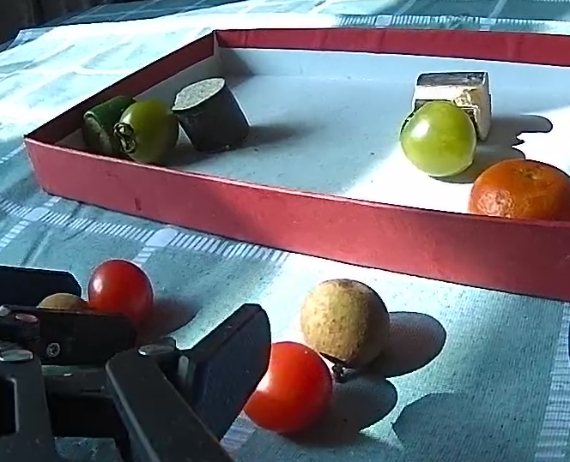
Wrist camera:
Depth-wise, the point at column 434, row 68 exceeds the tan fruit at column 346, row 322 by 185 millimetres.
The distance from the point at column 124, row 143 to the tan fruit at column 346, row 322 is 199 millimetres.
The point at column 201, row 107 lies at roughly 338 millimetres from the camera.
